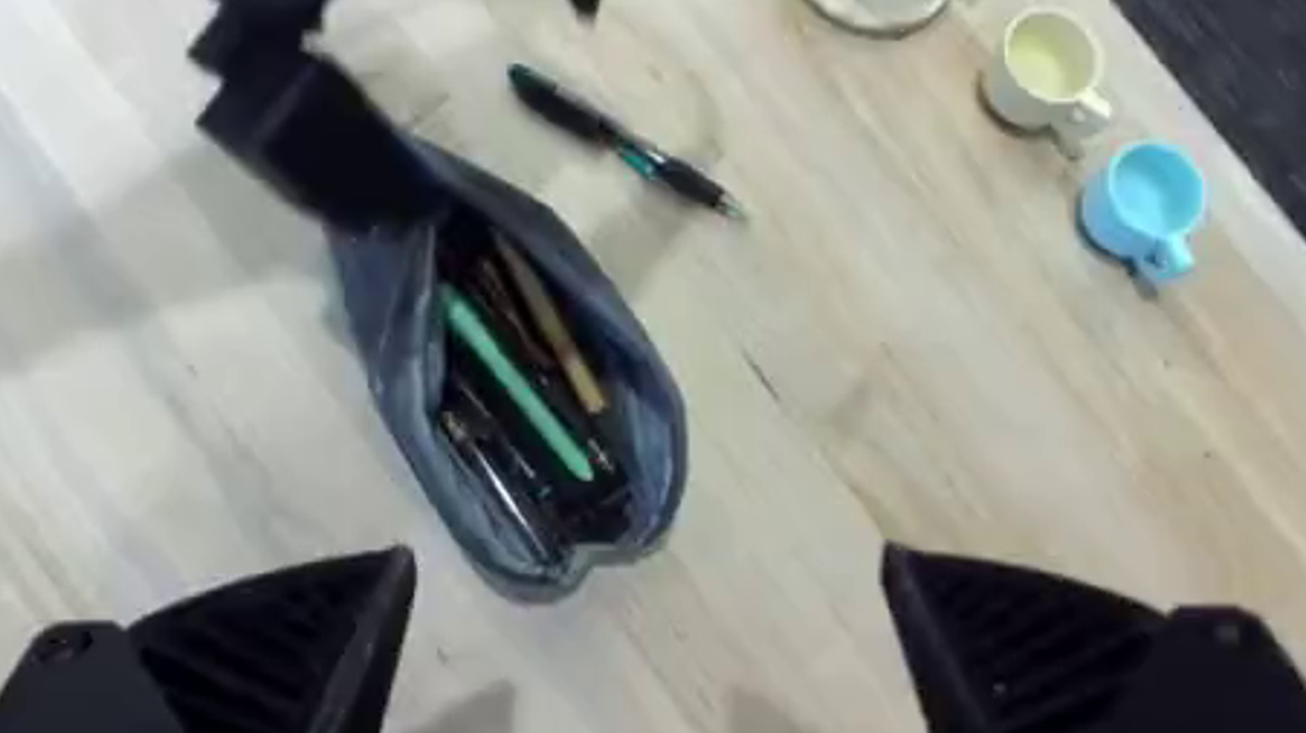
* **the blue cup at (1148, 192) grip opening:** 5.6 centimeters.
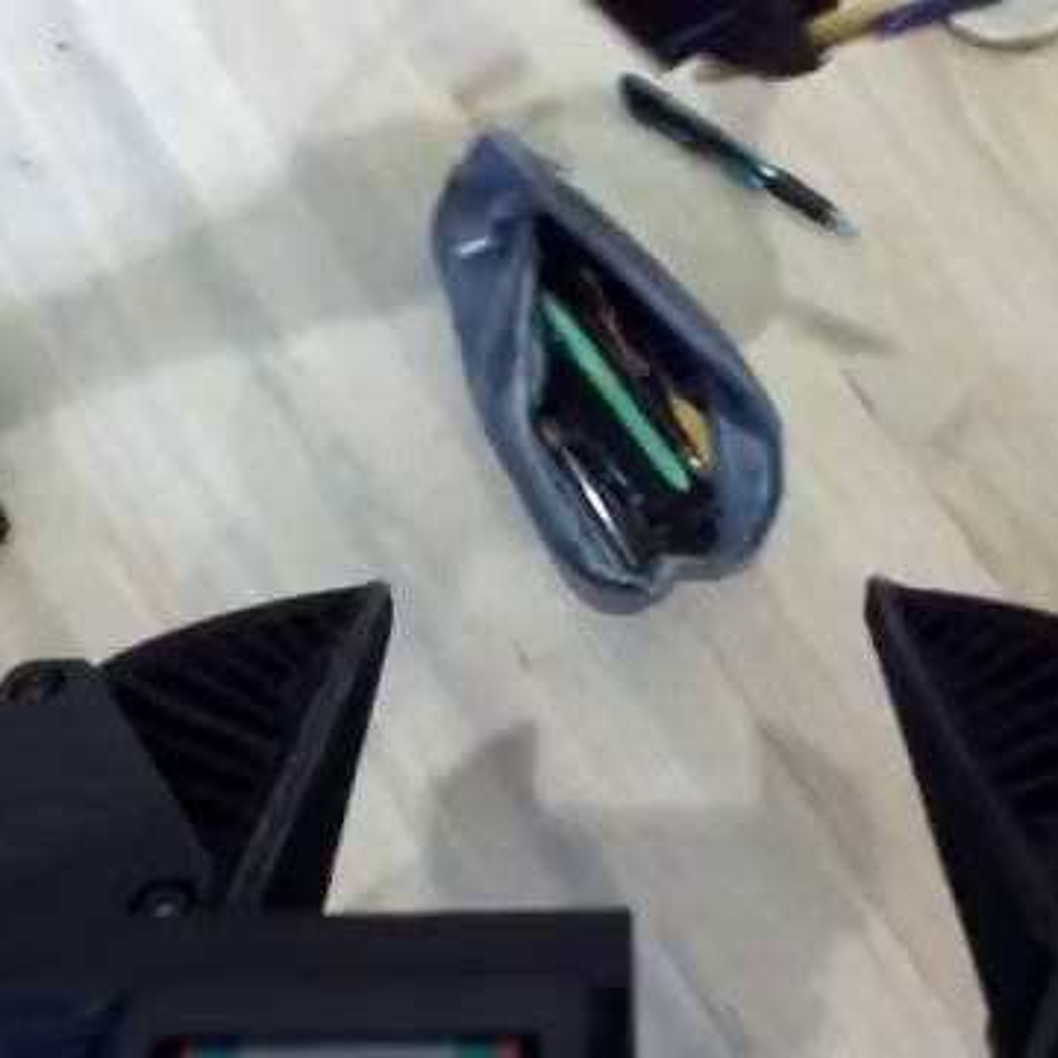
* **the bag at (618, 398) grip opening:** 10.2 centimeters.
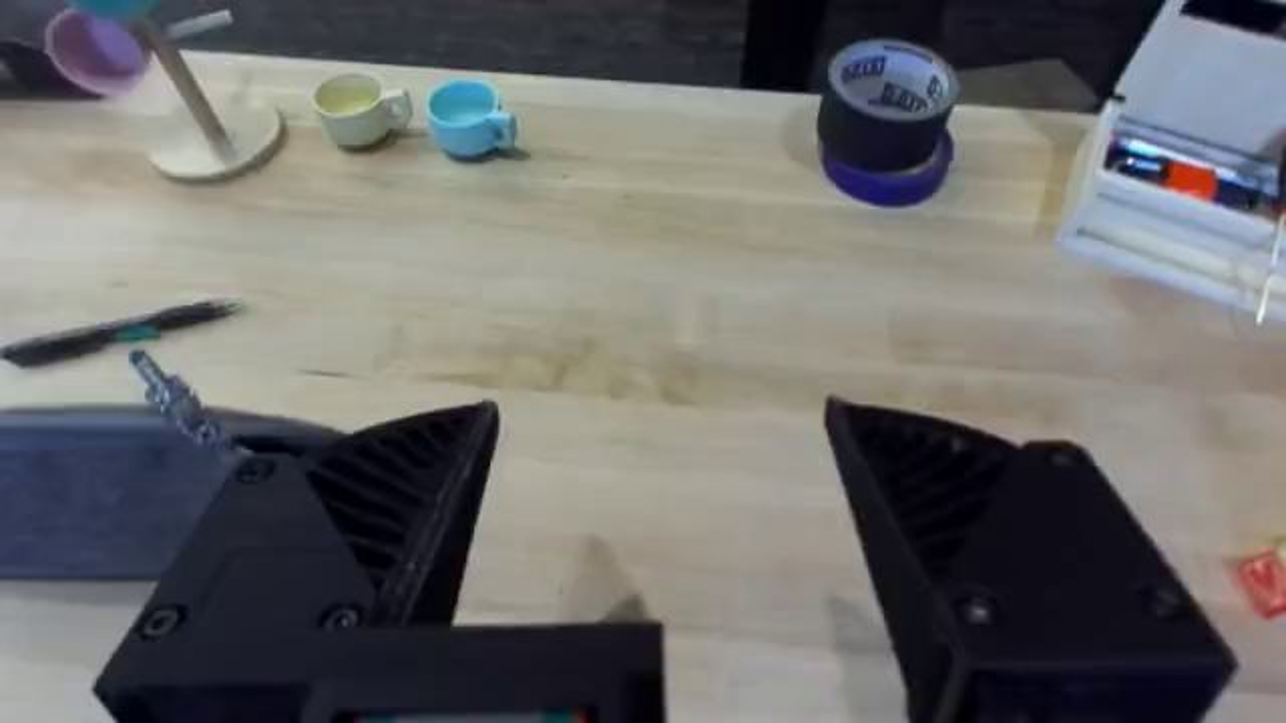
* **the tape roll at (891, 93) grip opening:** 8.6 centimeters.
